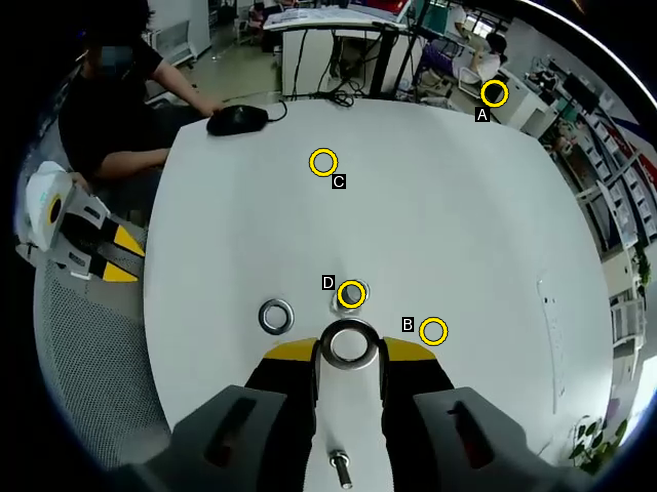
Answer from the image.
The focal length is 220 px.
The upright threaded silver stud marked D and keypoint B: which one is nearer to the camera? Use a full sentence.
Depth-wise, of the upright threaded silver stud marked D and keypoint B, the nearer is the upright threaded silver stud marked D.
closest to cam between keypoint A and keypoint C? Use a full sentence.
Comparing keypoint A with keypoint C, the nearer to the camera is keypoint C.
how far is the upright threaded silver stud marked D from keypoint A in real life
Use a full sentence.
Keypoint A and the upright threaded silver stud marked D are 3.928 m apart.
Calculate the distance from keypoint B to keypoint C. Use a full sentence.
Taking depth into account, keypoint B and keypoint C are 0.257 m apart.
